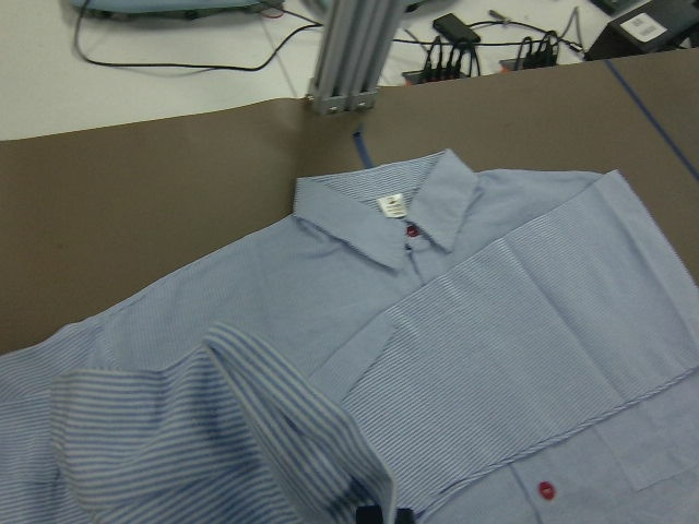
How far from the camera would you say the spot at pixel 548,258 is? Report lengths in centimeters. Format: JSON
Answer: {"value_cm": 50.7}
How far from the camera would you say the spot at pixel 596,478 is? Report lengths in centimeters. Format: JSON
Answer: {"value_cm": 38.8}
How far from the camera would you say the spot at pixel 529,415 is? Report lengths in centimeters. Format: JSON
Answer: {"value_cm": 41.0}
